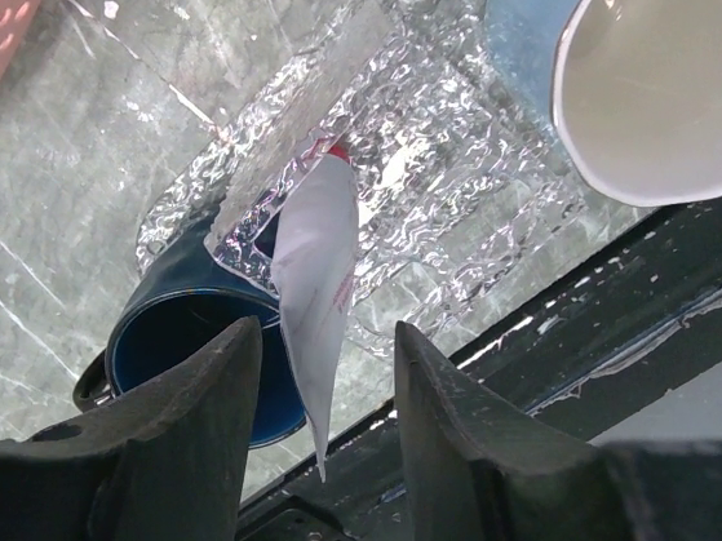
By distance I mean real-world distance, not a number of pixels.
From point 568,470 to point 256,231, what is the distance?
0.559 feet

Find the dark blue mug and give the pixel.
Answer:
(191, 342)

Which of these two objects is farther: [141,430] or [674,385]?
[674,385]

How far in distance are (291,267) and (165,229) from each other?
150 millimetres

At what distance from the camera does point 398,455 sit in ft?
1.279

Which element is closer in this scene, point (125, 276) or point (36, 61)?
point (36, 61)

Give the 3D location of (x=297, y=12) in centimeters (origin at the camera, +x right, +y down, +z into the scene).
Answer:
(-2.7, -11.1, 23.7)

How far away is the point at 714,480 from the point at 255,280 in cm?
18.4

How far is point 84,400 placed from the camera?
245 millimetres

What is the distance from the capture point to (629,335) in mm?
341

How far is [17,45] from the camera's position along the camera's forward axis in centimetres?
23.4

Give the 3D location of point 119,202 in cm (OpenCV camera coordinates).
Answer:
(-12.2, -3.5, 27.9)

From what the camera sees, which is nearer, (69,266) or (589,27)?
(589,27)

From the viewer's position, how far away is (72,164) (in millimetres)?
268

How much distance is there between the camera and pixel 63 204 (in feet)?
0.913

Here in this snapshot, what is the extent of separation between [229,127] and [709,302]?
0.287 metres

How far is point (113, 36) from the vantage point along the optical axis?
0.780 feet

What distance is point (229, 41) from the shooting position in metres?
0.242

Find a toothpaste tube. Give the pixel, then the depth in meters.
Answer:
[317, 276], 0.162 meters
